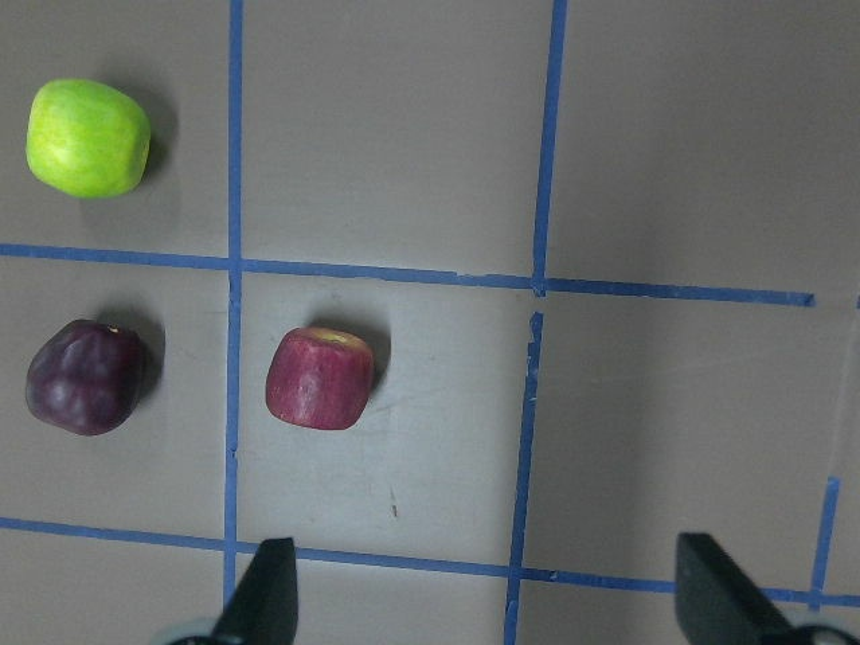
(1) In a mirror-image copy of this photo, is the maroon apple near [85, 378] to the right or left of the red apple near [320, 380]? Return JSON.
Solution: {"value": "right"}
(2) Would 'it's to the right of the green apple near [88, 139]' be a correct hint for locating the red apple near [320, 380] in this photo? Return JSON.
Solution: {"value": "yes"}
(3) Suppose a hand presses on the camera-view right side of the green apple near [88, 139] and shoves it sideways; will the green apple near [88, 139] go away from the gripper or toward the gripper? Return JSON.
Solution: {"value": "away from the gripper"}
